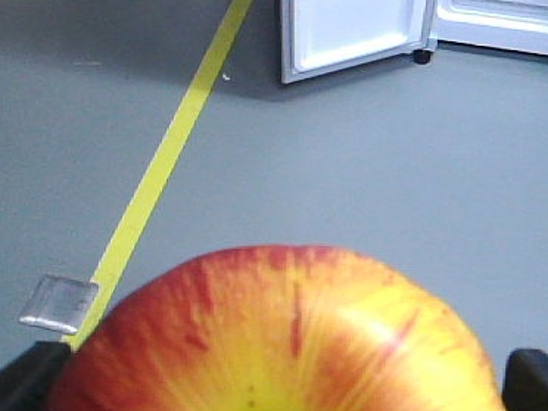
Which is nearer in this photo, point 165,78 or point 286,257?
point 286,257

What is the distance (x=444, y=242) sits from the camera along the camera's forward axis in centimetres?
147.4

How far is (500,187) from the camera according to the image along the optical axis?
61.41 inches

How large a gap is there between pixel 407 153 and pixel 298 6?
40.4 centimetres

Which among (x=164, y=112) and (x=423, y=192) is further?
(x=164, y=112)

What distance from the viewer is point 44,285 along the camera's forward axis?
1450mm

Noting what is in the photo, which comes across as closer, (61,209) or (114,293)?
(114,293)

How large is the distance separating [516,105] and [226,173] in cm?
70.9

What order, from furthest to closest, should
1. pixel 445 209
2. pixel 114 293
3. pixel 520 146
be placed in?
pixel 520 146
pixel 445 209
pixel 114 293

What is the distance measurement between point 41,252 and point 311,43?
0.748 metres

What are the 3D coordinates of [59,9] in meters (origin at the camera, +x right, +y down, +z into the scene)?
(-0.589, -0.539, 2.037)

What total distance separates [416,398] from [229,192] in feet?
4.907

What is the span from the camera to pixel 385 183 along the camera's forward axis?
158.1cm

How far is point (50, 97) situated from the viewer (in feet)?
5.918

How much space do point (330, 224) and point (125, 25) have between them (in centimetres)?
86.5

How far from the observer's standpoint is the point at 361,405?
94 mm

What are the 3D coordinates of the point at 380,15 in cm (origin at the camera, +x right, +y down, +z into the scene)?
(24.6, -43.8, 167.8)

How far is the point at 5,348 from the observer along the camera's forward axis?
1367 millimetres

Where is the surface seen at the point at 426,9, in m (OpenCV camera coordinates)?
(0.357, -0.459, 1.705)

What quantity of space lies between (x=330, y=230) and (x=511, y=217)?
380mm

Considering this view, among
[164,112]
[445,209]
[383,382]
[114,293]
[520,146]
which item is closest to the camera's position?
[383,382]

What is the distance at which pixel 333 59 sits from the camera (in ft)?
5.632

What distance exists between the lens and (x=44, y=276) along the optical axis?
1463 millimetres
